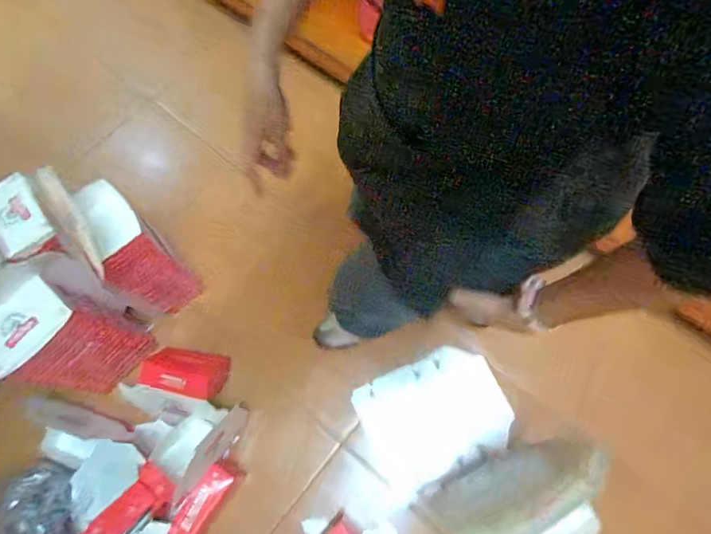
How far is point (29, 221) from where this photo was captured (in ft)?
2.994

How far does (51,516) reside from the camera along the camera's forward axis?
1.014 metres

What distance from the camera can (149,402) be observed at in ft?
3.575

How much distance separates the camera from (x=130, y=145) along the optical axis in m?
1.002

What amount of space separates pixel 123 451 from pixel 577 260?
1.164 meters

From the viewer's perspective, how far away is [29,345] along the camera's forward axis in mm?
840

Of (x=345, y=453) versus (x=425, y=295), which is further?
(x=345, y=453)

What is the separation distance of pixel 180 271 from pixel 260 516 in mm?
621

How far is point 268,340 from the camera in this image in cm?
117.5

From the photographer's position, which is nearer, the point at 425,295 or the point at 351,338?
the point at 425,295

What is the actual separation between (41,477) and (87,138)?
78.6 centimetres

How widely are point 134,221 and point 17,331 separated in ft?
1.000

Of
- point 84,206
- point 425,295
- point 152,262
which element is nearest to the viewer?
point 425,295

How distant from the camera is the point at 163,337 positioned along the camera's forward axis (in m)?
1.054

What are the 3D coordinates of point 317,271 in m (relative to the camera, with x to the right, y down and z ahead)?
(-0.106, 0.013, 1.229)

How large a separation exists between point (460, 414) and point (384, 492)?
0.270 m

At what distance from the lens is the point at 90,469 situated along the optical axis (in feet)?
3.511

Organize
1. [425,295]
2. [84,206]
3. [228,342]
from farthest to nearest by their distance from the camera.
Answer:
[228,342], [84,206], [425,295]

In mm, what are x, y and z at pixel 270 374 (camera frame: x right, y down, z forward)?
(-225, 283, 1166)

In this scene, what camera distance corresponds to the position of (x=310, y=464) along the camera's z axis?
111.8 cm

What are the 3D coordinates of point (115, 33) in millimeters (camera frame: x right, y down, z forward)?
(-534, -516, 979)

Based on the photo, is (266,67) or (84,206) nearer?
(84,206)

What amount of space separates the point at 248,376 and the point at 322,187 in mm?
549
